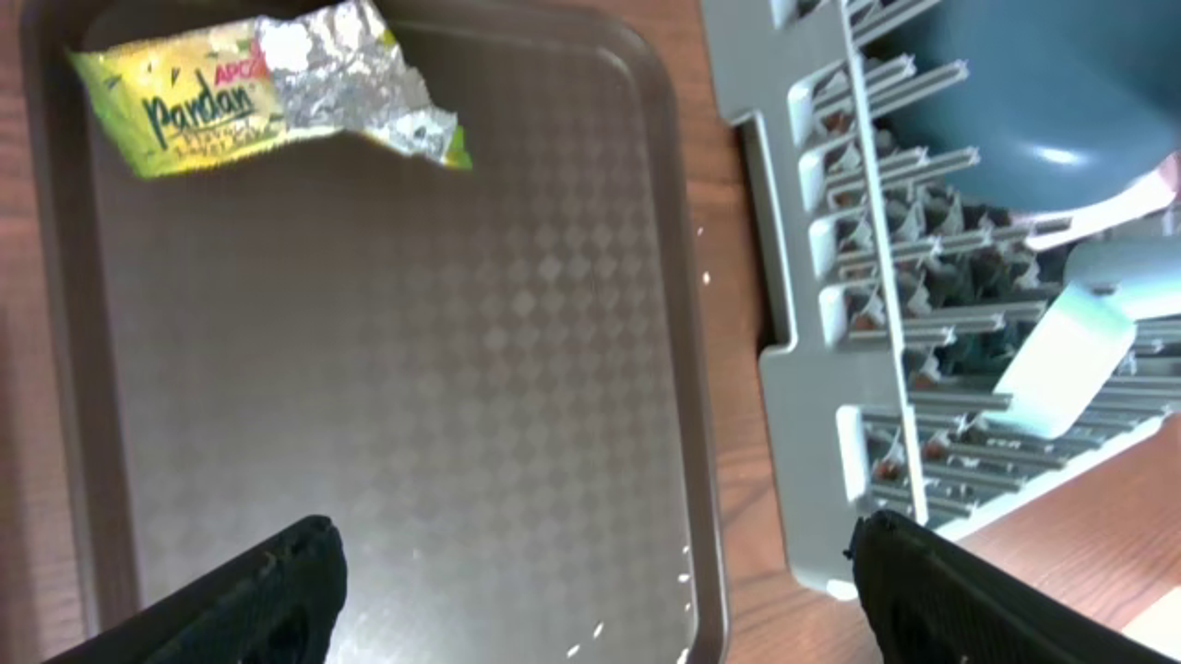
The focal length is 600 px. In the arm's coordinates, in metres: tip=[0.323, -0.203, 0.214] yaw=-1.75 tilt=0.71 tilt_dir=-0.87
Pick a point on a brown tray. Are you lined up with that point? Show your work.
Brown tray: pixel (379, 338)
Spot straight below the gripper: (374, 429)
Offset right in the picture ≈ 0.001 m
Offset up in the picture ≈ 0.043 m
Picture right, in the arm's axes = (cos(yaw), sin(yaw)) = (cos(-1.75), sin(-1.75)) = (-0.178, -0.984)
Picture up, in the arm's axes = (-sin(yaw), cos(yaw)) = (0.984, -0.178)
Move = offset right · picture right + offset up · picture up = 0.001 · (-0.178, -0.984) + 0.043 · (0.984, -0.178) = (0.042, -0.009) m
Target = tip + move = (0.323, -0.203) + (0.042, -0.009) = (0.365, -0.212) m
Distance to move = √(0.042² + (-0.009)²) = 0.043 m
Lined up (within 0.02 m)? 0.043 ≥ 0.02, so no
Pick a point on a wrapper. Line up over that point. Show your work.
Wrapper: pixel (235, 89)
Spot straight below the gripper: (374, 429)
Offset right in the picture ≈ -0.065 m
Offset up in the picture ≈ 0.150 m
Picture right, in the arm's axes = (cos(yaw), sin(yaw)) = (cos(-1.75), sin(-1.75)) = (-0.178, -0.984)
Picture up, in the arm's axes = (-sin(yaw), cos(yaw)) = (0.984, -0.178)
Move = offset right · picture right + offset up · picture up = -0.065 · (-0.178, -0.984) + 0.150 · (0.984, -0.178) = (0.159, 0.037) m
Target = tip + move = (0.323, -0.203) + (0.159, 0.037) = (0.482, -0.166) m
Distance to move = √(0.159² + 0.037²) = 0.163 m
Lined up to begin with (within 0.02 m)? 0.163 ≥ 0.02, so no
